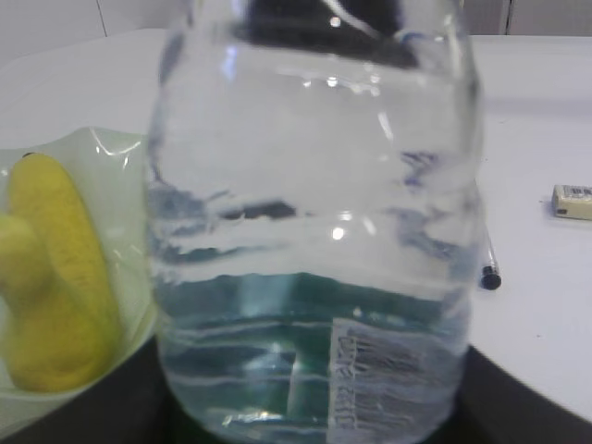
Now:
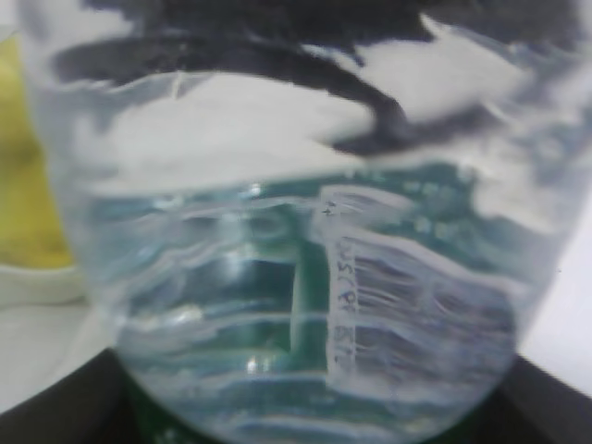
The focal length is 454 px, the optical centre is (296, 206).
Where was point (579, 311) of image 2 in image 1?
[567, 360]
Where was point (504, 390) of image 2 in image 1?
on the gripper
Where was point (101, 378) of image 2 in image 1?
on the gripper
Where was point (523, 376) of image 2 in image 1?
on the gripper
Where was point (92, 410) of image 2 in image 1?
on the gripper
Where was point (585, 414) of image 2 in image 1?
on the gripper
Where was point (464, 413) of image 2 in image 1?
on the gripper
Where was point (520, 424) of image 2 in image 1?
on the gripper
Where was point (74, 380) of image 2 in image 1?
on the gripper
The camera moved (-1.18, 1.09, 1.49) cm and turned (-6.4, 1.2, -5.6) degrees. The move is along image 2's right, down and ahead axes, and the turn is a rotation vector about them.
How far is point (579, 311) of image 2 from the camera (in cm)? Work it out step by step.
Same point in image 1: (567, 360)
Lens distortion: small
With the camera's turn undone = (567, 360) rotated by (6.4, -1.2, 5.6) degrees = (532, 328)
Disparity in x = 532 - 579 = -47 px
Pixels from centre = 532 - 296 = 236 px
Depth = (focal length * move right - pixels from centre * move ahead) / disparity = (454 * (-1.18) - 236 * 1.49) / (-47) = (-535.72 - 351.64) / (-47) = -887.36 / (-47) = 18.9 cm
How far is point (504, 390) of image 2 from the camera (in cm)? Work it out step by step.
Same point in image 1: it moves with the camera, so can't triangulate
Depth by eye ≈ 7.4 cm
